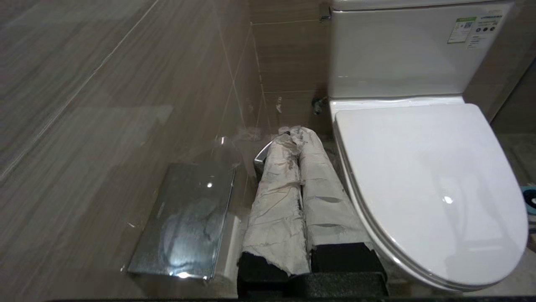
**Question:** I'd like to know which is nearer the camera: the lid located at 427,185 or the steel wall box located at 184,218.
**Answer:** the steel wall box

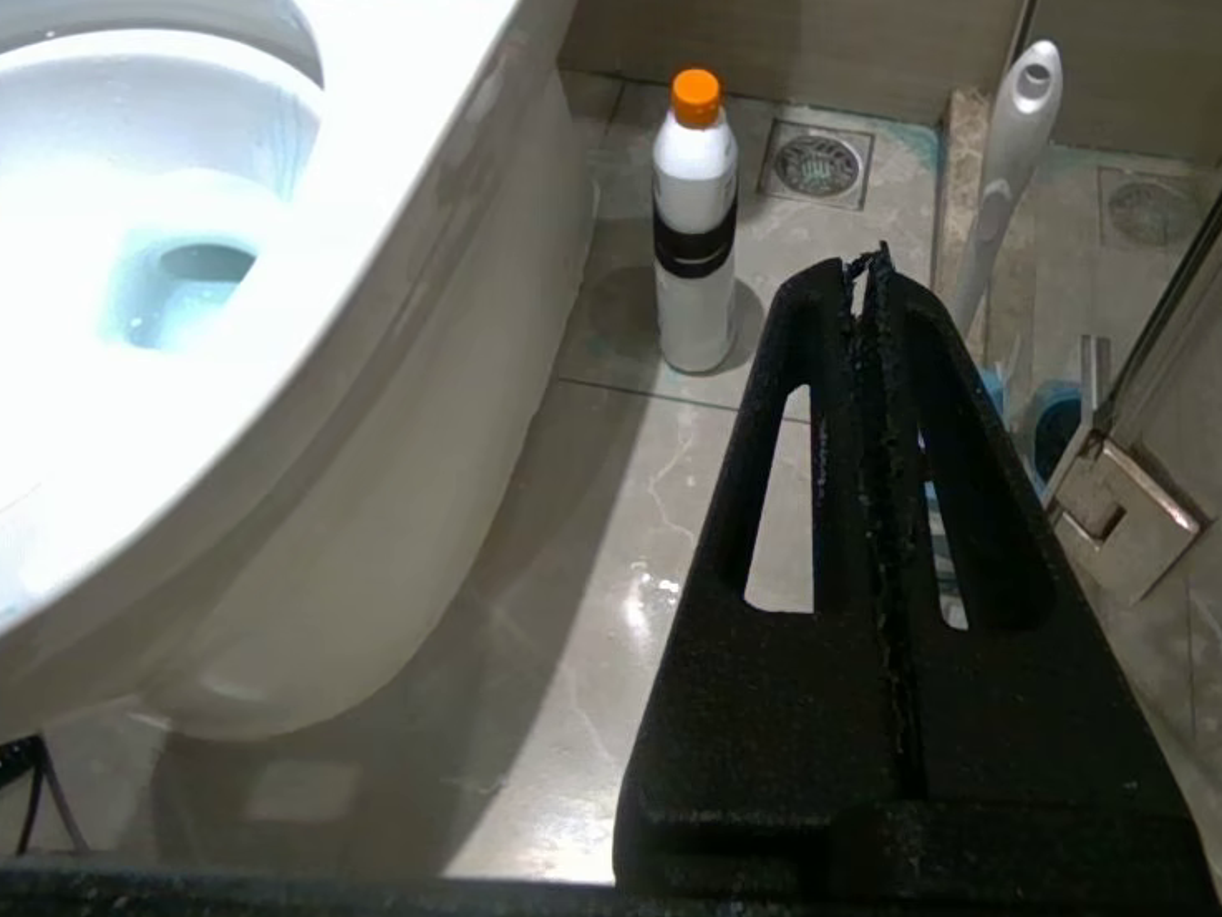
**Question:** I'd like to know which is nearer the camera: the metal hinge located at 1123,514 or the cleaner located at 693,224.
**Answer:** the metal hinge

